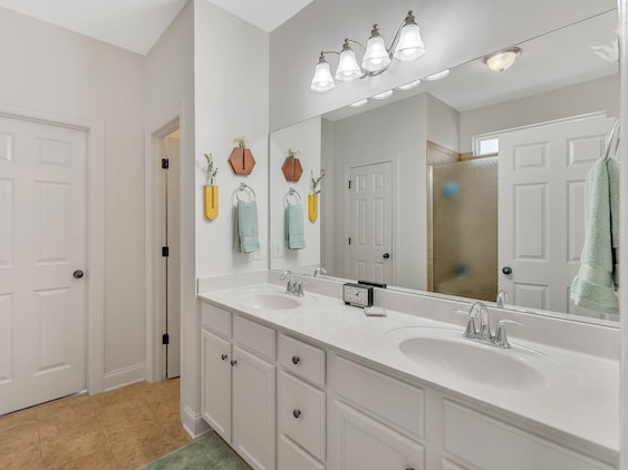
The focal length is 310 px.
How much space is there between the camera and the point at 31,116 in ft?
6.50

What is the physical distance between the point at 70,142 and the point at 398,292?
8.11ft

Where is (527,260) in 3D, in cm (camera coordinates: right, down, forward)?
(79, 9, 119)

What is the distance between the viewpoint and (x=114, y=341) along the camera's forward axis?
234 centimetres

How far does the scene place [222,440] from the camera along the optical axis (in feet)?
5.81

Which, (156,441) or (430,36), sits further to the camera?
(156,441)

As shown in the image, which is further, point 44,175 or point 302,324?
point 44,175

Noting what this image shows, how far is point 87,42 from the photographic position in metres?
2.19

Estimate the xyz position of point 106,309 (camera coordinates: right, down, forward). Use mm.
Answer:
(-1596, 569, 2300)

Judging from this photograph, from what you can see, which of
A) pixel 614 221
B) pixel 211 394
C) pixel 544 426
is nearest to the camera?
pixel 544 426

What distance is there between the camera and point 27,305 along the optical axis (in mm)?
2024

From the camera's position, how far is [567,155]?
1.09 meters

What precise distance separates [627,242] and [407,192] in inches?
42.5

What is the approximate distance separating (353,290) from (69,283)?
6.80 ft

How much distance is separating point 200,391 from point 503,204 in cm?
188

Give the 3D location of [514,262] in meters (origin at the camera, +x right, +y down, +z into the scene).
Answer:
(0.76, 0.10, 1.21)

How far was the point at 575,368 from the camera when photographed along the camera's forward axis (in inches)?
36.6

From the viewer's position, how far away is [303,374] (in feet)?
3.95

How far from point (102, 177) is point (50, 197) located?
1.15 ft

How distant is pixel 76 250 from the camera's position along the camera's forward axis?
2.21 metres

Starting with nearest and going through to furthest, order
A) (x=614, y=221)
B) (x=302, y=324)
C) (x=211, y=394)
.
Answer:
1. (x=614, y=221)
2. (x=302, y=324)
3. (x=211, y=394)

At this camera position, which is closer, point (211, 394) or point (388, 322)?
point (388, 322)

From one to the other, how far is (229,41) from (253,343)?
186 cm
